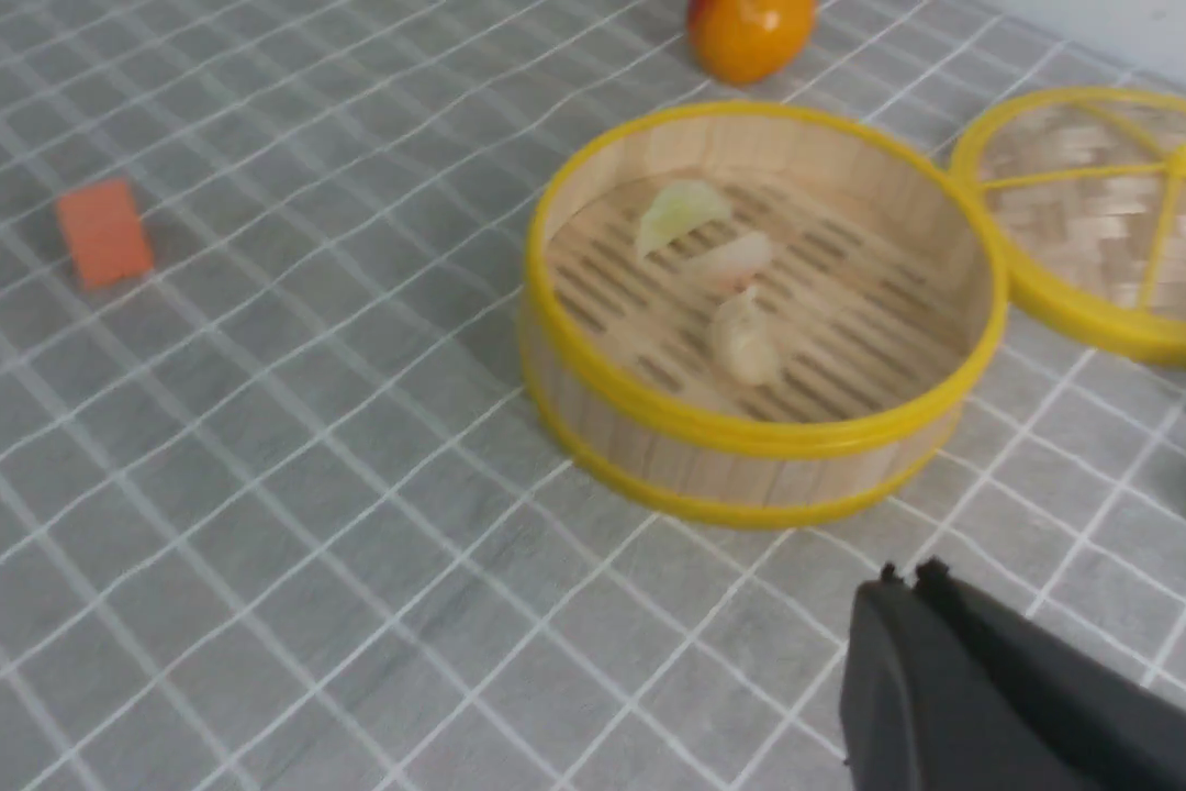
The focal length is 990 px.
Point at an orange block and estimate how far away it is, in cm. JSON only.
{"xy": [100, 223], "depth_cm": 54.3}
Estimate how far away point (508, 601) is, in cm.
42.3
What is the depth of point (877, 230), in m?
0.536
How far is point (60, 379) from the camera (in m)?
0.505
